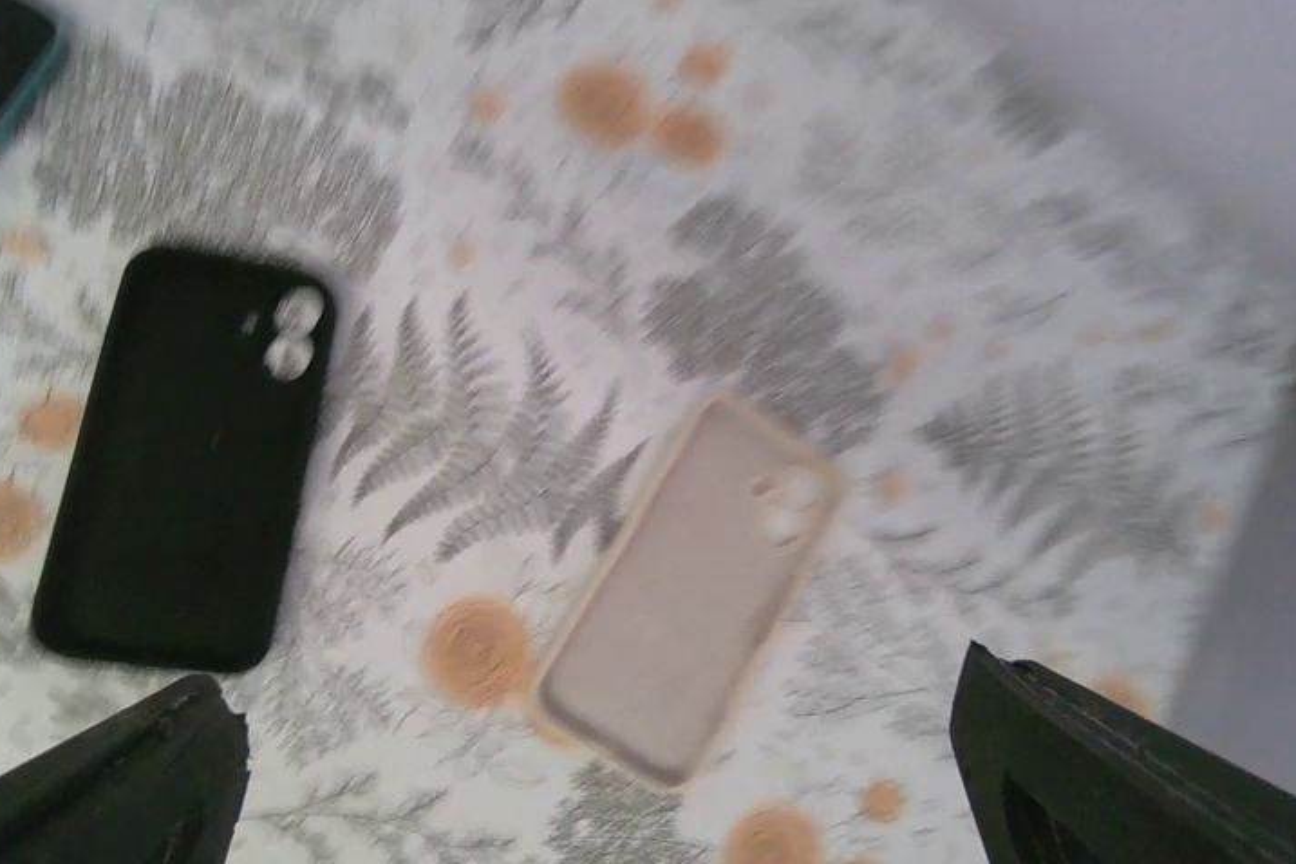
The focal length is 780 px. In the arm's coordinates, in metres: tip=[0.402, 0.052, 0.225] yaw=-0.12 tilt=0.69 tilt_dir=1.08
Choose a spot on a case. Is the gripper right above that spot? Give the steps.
Case: pixel (709, 561)
Spot straight below the gripper: (463, 629)
Offset right in the picture ≈ 0.101 m
Offset up in the picture ≈ 0.026 m
Picture right, in the arm's axes = (cos(yaw), sin(yaw)) = (cos(-0.12), sin(-0.12)) = (0.993, -0.120)
Picture up, in the arm's axes = (-sin(yaw), cos(yaw)) = (0.120, 0.993)
Move = offset right * picture right + offset up * picture up = 0.101 * (0.993, -0.120) + 0.026 * (0.120, 0.993) = (0.103, 0.014) m
New position = tip + move = (0.402, 0.052) + (0.103, 0.014) = (0.505, 0.066) m
Distance to move = sqrt(0.103^2 + 0.014^2) = 0.104 m
Lined up (within 0.02 m)? 0.104 >= 0.02, so no
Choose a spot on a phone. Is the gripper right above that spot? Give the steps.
Phone: pixel (197, 431)
Spot straight below the gripper: (463, 629)
Offset right in the picture ≈ -0.098 m
Offset up in the picture ≈ 0.073 m
Picture right, in the arm's axes = (cos(yaw), sin(yaw)) = (cos(-0.12), sin(-0.12)) = (0.993, -0.120)
Picture up, in the arm's axes = (-sin(yaw), cos(yaw)) = (0.120, 0.993)
Move = offset right * picture right + offset up * picture up = -0.098 * (0.993, -0.120) + 0.073 * (0.120, 0.993) = (-0.089, 0.084) m
New position = tip + move = (0.402, 0.052) + (-0.089, 0.084) = (0.313, 0.136) m
Distance to move = sqrt((-0.089)^2 + 0.084^2) = 0.122 m
Lined up (within 0.02 m)? 0.122 >= 0.02, so no
